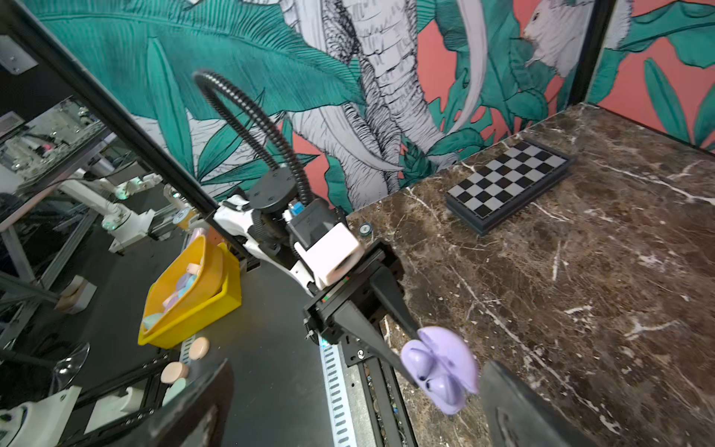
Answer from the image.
the depth at the yellow bin at 201,317 (centimetres)? Answer in JSON.
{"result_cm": 62.1}
how far away is pixel 70,354 from the camera in this shot
In centimetres, please. Answer in JSON.
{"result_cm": 194.5}
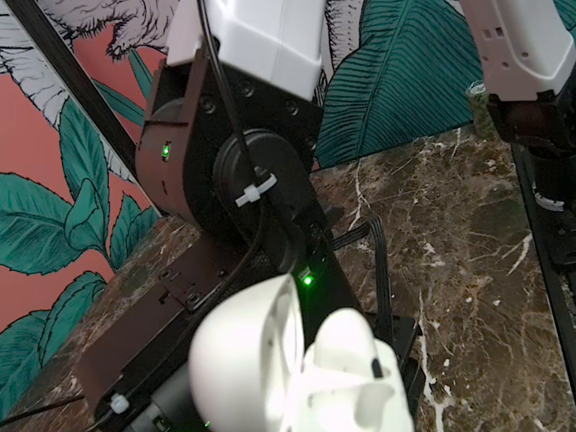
the depth at pixel 67,186 (centimetres)? Answer in JSON.
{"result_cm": 88.3}
how far away is pixel 558,334 from the camera in this shot
In centimetres, please. Answer in JSON.
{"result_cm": 33.1}
